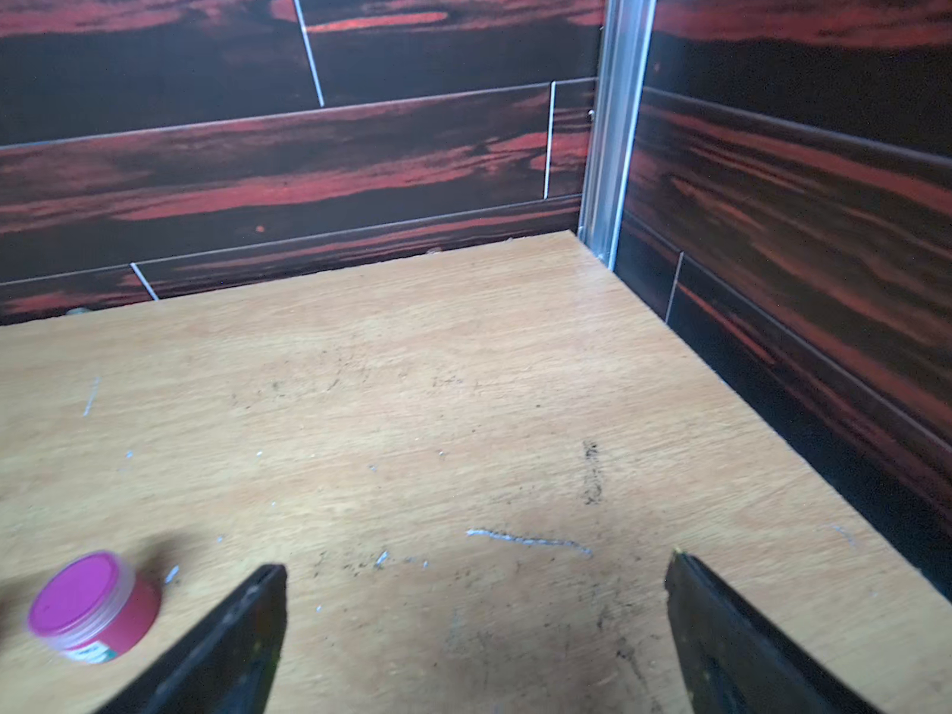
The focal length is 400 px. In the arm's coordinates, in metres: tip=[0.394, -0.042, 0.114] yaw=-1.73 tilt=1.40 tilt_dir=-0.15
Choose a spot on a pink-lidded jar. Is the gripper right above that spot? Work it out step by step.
Pink-lidded jar: pixel (94, 611)
Spot straight below the gripper: below the picture
Offset right in the picture ≈ -0.162 m
Offset up in the picture ≈ 0.027 m
Picture right, in the arm's axes = (cos(yaw), sin(yaw)) = (cos(-1.73), sin(-1.73)) = (-0.159, -0.987)
Picture up, in the arm's axes = (-sin(yaw), cos(yaw)) = (0.987, -0.159)
Move = offset right × picture right + offset up × picture up = -0.162 × (-0.159, -0.987) + 0.027 × (0.987, -0.159) = (0.052, 0.156) m
New position = tip + move = (0.394, -0.042) + (0.052, 0.156) = (0.446, 0.114) m
Length of the move = √(0.052² + 0.156²) = 0.164 m
Lined up (within 0.02 m)? 0.164 ≥ 0.02, so no
